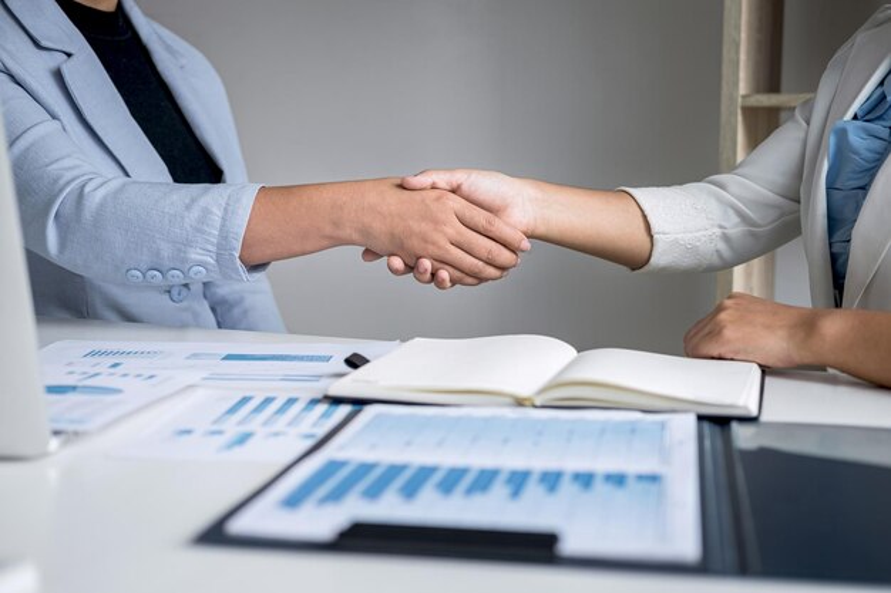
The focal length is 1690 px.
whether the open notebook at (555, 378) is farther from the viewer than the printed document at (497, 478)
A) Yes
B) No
A) Yes
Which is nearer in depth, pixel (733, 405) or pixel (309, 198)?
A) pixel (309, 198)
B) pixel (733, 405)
B) pixel (733, 405)
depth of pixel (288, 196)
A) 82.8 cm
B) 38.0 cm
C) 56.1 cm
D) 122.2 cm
D) 122.2 cm
